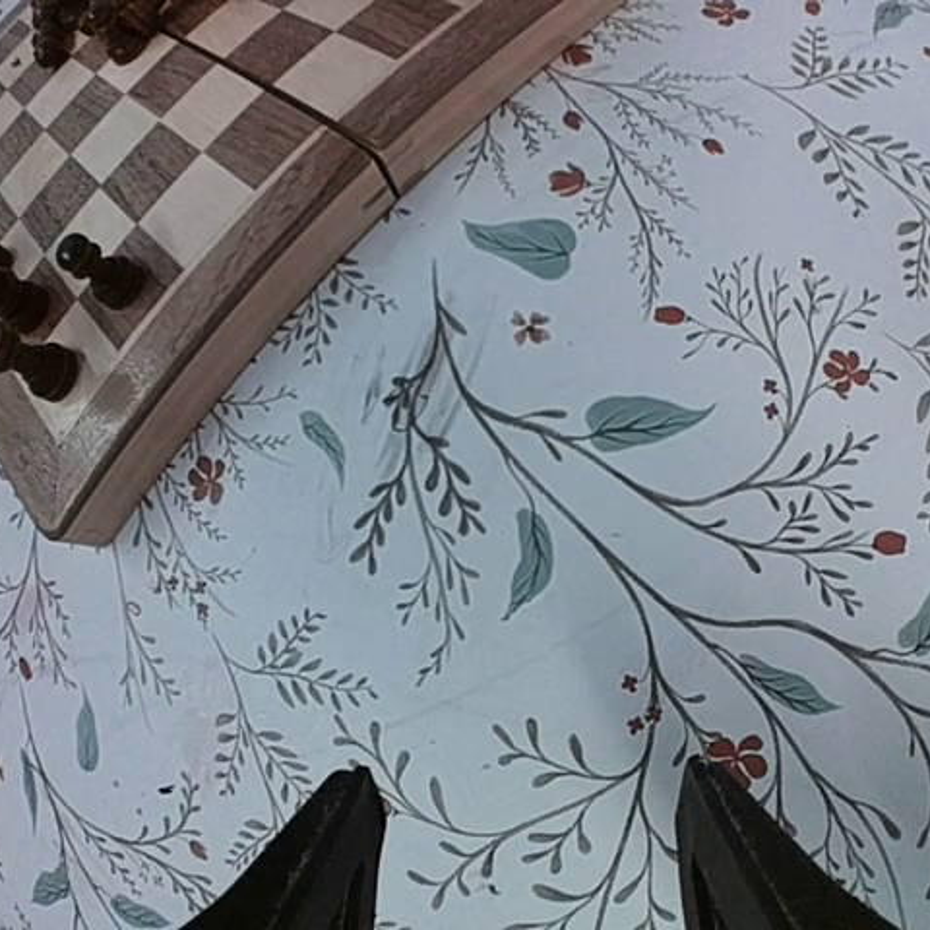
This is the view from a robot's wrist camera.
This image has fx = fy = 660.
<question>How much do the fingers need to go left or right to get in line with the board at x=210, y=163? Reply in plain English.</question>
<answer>Just about 9.3 centimetres to the left.</answer>
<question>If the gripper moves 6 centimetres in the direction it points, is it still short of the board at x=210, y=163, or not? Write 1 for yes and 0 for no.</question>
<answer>1</answer>
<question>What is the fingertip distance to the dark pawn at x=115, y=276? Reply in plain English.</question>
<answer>The gap is 16.7 centimetres.</answer>
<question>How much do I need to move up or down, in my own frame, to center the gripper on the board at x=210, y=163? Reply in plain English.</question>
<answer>Around 9.5 centimetres up, I think.</answer>
